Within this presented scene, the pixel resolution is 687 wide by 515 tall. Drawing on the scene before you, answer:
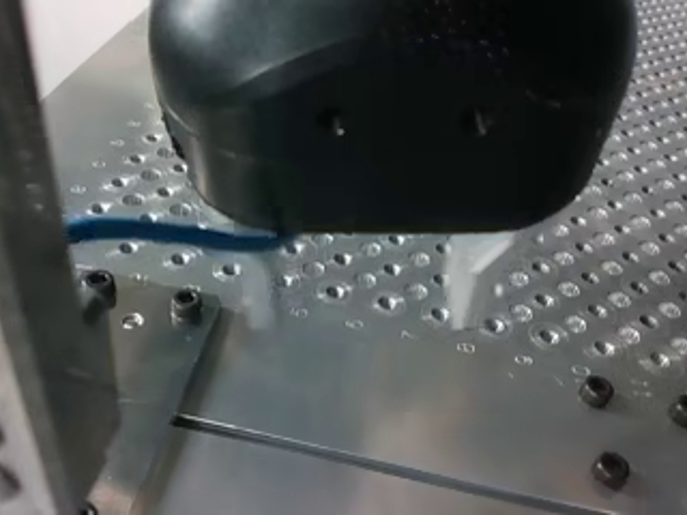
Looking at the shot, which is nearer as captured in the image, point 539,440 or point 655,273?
point 539,440

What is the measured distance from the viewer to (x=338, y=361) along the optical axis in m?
0.22

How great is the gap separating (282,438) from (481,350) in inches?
3.19

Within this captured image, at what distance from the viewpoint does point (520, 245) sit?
0.28 metres

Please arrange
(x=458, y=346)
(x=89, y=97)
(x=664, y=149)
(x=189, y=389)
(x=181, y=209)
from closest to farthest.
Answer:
(x=189, y=389)
(x=458, y=346)
(x=181, y=209)
(x=89, y=97)
(x=664, y=149)

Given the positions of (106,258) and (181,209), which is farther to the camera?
(181,209)

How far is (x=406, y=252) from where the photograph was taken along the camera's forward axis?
0.887ft

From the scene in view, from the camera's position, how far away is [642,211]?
32.0 centimetres

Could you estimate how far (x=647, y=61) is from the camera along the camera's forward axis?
47.9cm

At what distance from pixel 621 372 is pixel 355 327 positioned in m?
0.10

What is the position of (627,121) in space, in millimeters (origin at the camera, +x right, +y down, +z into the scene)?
(167, -80, 395)

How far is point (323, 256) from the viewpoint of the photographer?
0.26m

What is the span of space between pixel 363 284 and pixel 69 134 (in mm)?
160

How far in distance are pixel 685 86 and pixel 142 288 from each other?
1.292 feet

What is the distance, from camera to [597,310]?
26.0cm

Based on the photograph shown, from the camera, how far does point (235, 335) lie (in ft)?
0.72

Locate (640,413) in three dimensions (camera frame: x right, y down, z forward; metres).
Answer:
(0.099, 0.052, 0.221)
